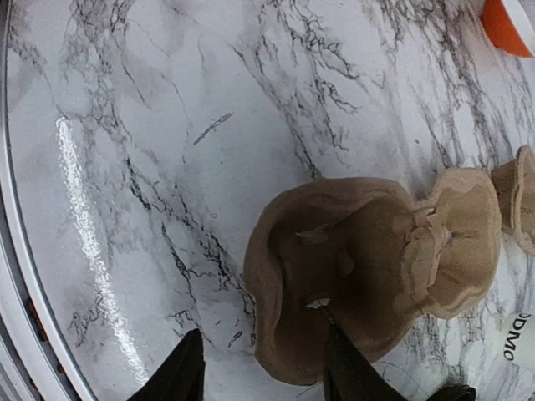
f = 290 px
[request] How far are the pincers' tips from the brown pulp cup carrier @ [393, 258]?
[reply] 94 mm
